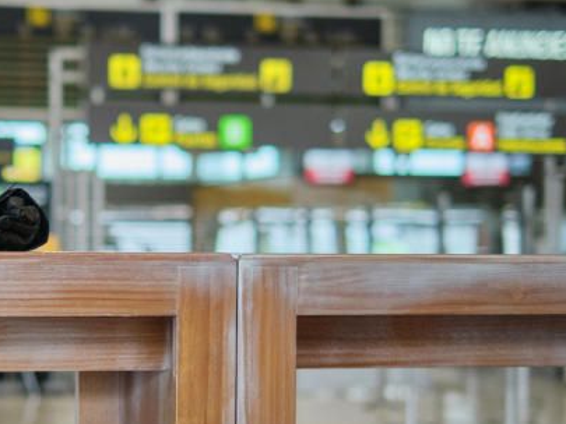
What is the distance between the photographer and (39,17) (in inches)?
454

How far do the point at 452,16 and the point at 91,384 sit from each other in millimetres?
10688

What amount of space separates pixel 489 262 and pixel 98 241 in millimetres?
8996

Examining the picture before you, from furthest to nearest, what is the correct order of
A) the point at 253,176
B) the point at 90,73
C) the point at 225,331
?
the point at 253,176 > the point at 90,73 > the point at 225,331

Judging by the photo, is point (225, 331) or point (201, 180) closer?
point (225, 331)

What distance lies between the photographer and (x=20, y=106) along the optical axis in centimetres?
1133

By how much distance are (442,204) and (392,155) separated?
0.60 metres

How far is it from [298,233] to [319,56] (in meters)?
2.70

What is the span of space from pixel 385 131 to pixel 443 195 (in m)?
1.55

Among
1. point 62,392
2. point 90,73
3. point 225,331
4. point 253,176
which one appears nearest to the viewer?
point 225,331

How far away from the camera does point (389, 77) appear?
11.8 meters

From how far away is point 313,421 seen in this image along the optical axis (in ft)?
34.7

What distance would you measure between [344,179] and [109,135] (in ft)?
16.7

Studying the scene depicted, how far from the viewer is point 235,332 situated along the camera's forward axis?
1.71m

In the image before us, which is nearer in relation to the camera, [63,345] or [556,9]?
[63,345]

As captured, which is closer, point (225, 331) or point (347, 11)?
point (225, 331)

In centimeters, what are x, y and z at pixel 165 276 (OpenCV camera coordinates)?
(-13, 7, 166)

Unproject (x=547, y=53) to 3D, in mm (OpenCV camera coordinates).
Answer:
(2105, -1269, 12636)

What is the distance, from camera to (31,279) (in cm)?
161

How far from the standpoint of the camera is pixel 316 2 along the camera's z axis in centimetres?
1426

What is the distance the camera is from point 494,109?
1215cm

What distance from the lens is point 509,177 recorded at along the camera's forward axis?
50.0 feet

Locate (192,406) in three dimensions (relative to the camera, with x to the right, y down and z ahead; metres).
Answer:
(-0.10, 0.22, 1.69)
